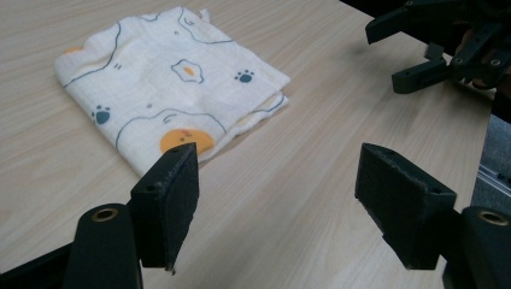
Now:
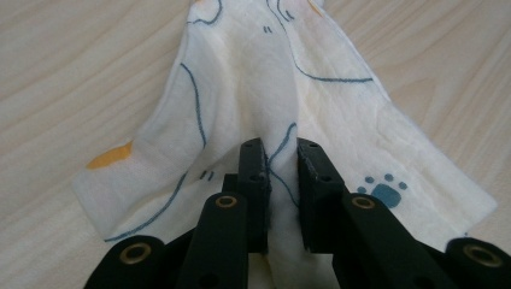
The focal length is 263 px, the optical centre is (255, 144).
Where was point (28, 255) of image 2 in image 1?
[42, 109]
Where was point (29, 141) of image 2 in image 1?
[44, 69]
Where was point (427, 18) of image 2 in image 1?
[257, 34]
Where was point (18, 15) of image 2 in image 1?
[41, 24]
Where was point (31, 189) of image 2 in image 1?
[45, 86]
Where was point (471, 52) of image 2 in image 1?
[278, 46]
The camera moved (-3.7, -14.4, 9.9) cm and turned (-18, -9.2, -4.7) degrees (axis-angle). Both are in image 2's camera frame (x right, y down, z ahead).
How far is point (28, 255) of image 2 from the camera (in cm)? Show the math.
Match in image 1: (42, 109)
Lens distortion: small
With the camera's turn undone = (42, 109) rotated by (18, 9.2, 4.7) degrees = (94, 11)
Disparity in y = 11 - 255 = -244 px
Pixels from centre = 11 - 144 = -133 px
Depth = (focal length * move down - pixels from centre * move ahead) / disparity = (263 * (-14.4) - (-133) * 9.9) / (-244) = (-3787.2 - (-1316.7)) / (-244) = -2470.5 / (-244) = 10.1 cm
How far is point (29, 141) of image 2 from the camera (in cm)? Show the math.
Match in image 1: (44, 69)
Lens distortion: small
With the camera's turn undone = (44, 69) rotated by (18, 9.2, 4.7) degrees = (90, -35)
Disparity in y = -35 - 141 = -176 px
Pixels from centre = -35 - 144 = -179 px
Depth = (focal length * move down - pixels from centre * move ahead) / disparity = (263 * (-14.4) - (-179) * 9.9) / (-176) = (-3787.2 - (-1772.1)) / (-176) = -2015.1 / (-176) = 11.4 cm
